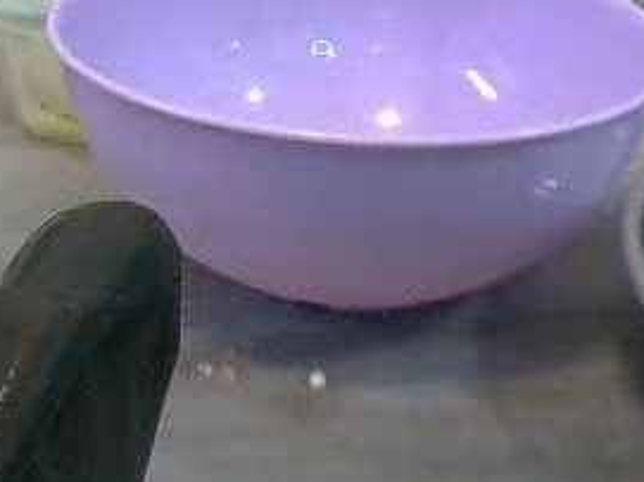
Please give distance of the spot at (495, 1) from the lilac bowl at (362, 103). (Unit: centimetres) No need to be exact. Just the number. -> 5
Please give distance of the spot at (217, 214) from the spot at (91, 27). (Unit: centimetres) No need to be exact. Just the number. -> 7
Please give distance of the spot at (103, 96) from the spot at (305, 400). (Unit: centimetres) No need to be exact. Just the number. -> 7
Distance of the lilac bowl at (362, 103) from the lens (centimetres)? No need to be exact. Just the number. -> 27
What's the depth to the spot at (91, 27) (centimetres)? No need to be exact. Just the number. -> 22
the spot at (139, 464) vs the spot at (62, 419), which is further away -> spot at (139, 464)
